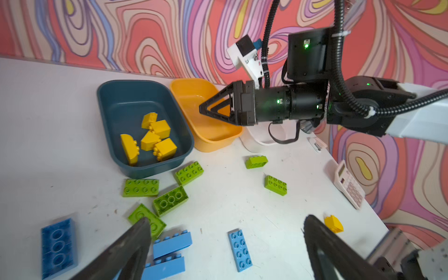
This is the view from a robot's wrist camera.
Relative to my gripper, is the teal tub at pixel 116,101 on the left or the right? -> left
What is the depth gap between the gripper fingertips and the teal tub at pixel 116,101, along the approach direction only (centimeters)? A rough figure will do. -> 35
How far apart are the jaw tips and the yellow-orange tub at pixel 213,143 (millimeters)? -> 300
